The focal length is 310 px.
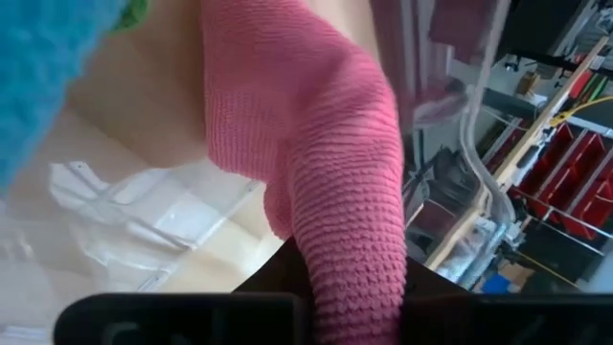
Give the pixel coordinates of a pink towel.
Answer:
(326, 144)

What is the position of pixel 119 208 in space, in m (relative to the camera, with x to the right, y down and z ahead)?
(-0.074, 0.014, 0.124)

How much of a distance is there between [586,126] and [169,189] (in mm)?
4296

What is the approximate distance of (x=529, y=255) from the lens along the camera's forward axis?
326.9 centimetres

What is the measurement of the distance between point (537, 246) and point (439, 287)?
4074 millimetres

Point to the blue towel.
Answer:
(38, 78)

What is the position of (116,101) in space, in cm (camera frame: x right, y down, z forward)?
(-6.3, -2.4, 10.3)

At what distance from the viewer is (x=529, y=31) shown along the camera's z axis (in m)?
1.533

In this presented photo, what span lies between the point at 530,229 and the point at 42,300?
409.4 cm

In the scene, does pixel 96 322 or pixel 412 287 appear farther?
pixel 412 287

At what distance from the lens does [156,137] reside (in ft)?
0.392

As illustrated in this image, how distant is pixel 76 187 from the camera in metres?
0.108

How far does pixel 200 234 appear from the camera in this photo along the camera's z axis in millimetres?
164

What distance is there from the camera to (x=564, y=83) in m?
1.513

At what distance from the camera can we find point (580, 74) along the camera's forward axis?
1.524 m

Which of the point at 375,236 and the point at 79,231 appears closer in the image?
the point at 375,236

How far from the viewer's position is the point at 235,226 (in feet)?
0.595

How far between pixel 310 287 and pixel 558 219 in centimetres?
397.5
